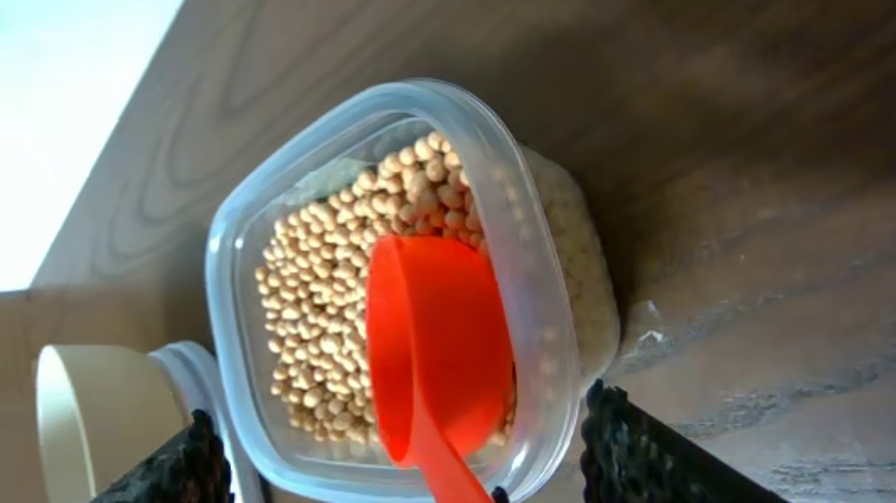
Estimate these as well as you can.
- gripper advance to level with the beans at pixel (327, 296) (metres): 0.115
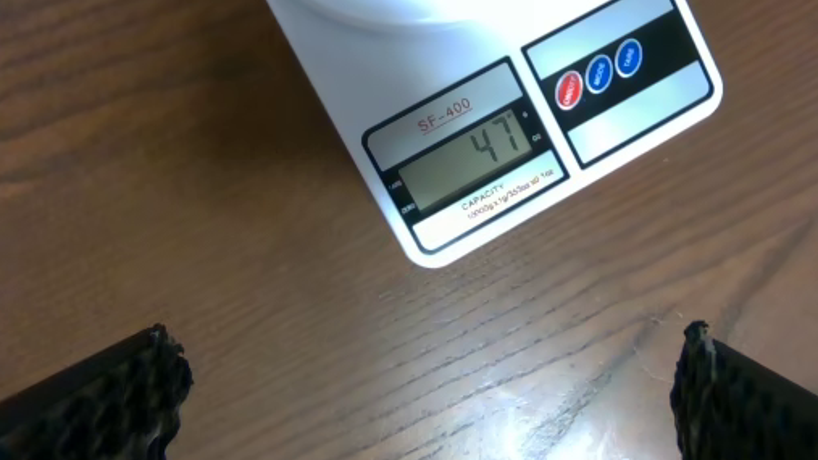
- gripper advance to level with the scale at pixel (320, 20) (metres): 0.147
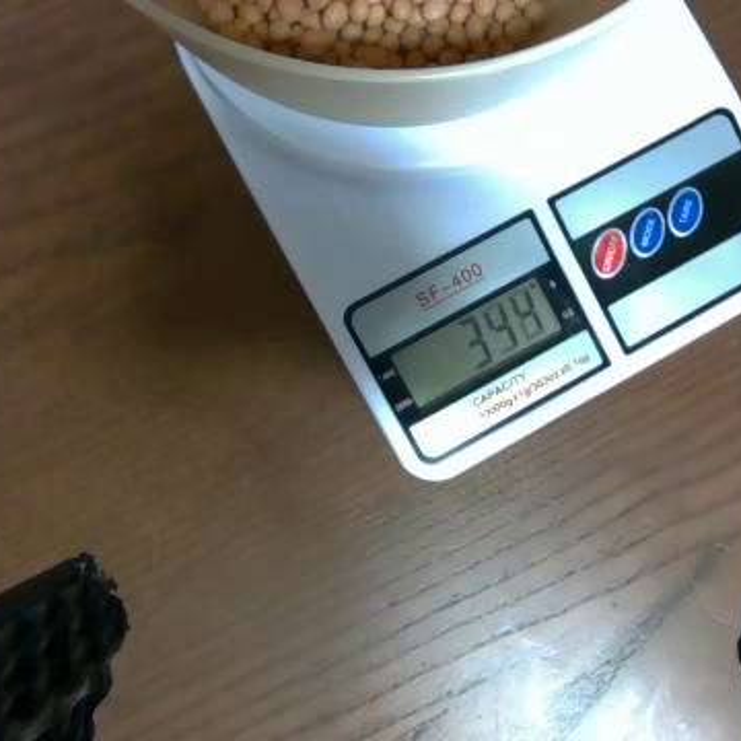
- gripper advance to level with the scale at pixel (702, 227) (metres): 0.146
